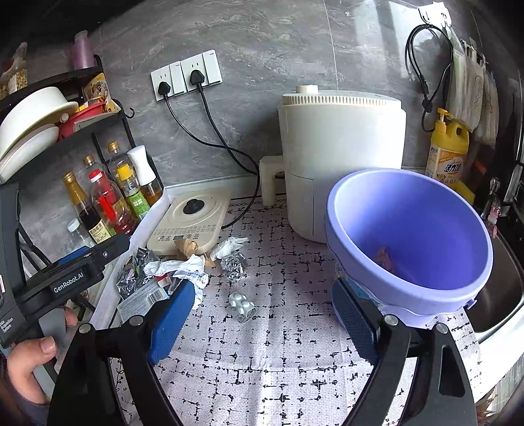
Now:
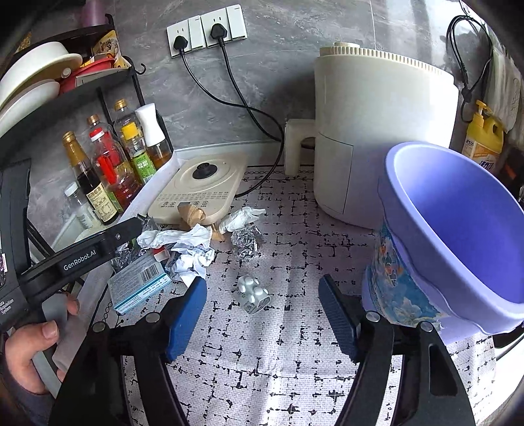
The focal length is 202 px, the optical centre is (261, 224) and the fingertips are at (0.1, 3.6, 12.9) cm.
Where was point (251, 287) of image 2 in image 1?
[239, 301]
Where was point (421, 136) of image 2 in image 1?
[372, 163]
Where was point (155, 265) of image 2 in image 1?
[159, 290]
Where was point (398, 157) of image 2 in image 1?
[343, 188]
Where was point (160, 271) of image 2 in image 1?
[164, 295]
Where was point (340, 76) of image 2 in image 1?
[298, 122]
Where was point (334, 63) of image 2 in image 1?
[292, 112]
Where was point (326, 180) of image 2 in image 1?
[295, 210]
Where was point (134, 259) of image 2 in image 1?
[139, 286]
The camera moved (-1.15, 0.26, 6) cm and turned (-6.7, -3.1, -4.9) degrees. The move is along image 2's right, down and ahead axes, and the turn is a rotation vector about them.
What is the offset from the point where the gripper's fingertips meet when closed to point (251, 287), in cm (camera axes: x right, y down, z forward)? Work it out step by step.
In image 1: (239, 301)
Lens distortion: too large to triangulate
Depth by eye ~ 22.5 cm
Right of the camera ~ -1.2 cm
Down from the camera ~ 7.2 cm
From the fingertips = (right, down, depth) - fingertips = (-1.2, 7.2, 22.5) - (0.1, 3.6, 12.9) = (-1.3, 3.6, 9.6) cm
Would closing now pinch that exact spot? no
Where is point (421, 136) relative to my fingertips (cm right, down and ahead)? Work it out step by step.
In image 1: (372, 163)
Lens distortion: too large to triangulate
Depth by eye ~ 15.4 cm
Right of the camera ~ 17.7 cm
Down from the camera ~ -9.7 cm
From the fingertips = (right, down, depth) - fingertips = (17.7, -9.7, 15.4) - (0.1, 3.6, 12.9) = (17.6, -13.3, 2.5) cm
Would closing now pinch that exact spot? no
